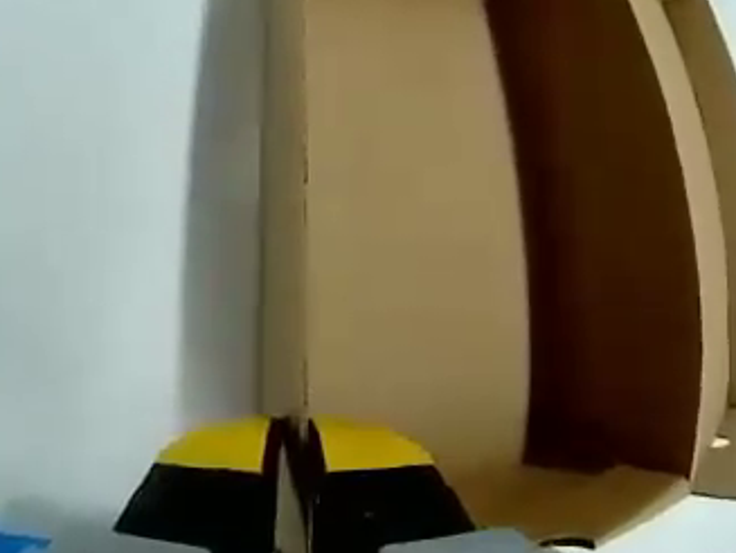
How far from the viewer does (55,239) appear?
6.08 inches

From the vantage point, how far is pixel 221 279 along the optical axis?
0.18 metres

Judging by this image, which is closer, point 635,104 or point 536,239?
point 635,104

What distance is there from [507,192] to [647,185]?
0.243 ft

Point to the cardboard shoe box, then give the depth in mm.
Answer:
[399, 221], 205 mm

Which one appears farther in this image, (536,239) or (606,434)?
(536,239)

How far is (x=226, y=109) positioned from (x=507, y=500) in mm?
197

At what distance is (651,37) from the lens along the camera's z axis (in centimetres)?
17.3

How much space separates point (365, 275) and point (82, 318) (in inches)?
4.52

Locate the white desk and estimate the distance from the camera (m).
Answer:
(41, 176), 0.154 m

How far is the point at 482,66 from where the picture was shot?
0.24 m

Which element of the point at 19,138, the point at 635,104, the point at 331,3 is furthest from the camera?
the point at 331,3

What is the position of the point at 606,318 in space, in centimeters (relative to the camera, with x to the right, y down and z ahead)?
(10.8, 2.2, 19.5)

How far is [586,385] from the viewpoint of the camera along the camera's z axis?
0.20 metres

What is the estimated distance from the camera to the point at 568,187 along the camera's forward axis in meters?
0.21

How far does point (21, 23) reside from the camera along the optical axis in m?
0.15

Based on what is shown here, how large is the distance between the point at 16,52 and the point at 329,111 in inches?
5.86

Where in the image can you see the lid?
(692, 176)

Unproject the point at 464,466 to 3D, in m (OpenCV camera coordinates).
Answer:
(0.047, 0.088, 0.205)

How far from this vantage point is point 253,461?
3.59 inches
